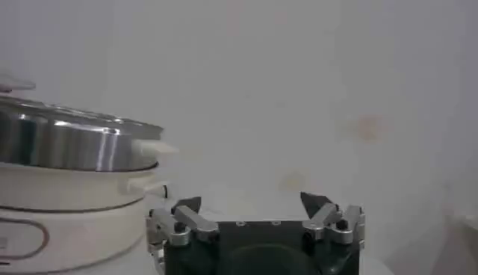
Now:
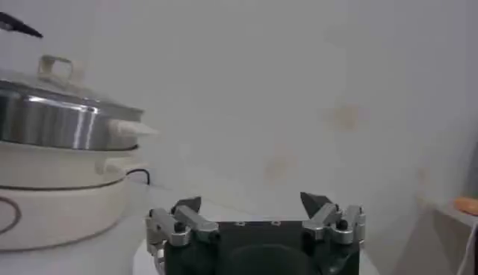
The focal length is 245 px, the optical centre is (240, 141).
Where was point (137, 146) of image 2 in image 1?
[157, 164]
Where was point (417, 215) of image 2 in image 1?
[446, 230]
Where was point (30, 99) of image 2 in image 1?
[55, 123]
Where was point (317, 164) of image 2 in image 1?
[337, 176]
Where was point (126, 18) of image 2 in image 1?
[142, 32]
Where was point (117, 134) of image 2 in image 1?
[139, 154]
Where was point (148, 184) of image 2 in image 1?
[165, 197]
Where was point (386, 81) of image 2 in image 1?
[408, 90]
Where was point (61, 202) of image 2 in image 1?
[85, 224]
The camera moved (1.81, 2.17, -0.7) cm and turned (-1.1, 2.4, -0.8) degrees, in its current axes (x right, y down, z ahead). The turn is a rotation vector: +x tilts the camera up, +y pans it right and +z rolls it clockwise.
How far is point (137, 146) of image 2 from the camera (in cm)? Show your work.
In image 1: (157, 164)
Lens distortion: small
Corrected for the turn = (157, 164) rotated by (1.1, -2.4, 0.8) degrees = (145, 158)
Shift in y = 158 - 146 = 12 px
Pixels from centre = 158 - 141 = 17 px
Depth = (focal length · move down - pixels from centre · move ahead) / shift = (245 · 2.17 - 17 · (-0.7)) / 12 = (531.65 - (-11.9)) / 12 = 543.55 / 12 = 45.3 cm
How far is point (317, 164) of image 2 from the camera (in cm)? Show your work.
In image 1: (337, 176)
Lens distortion: small
Corrected for the turn = (337, 176) rotated by (1.1, -2.4, 0.8) degrees = (325, 172)
Shift in x = 325 - 317 = 8 px, too small to triangulate
Depth by eye ≈ 64.6 cm
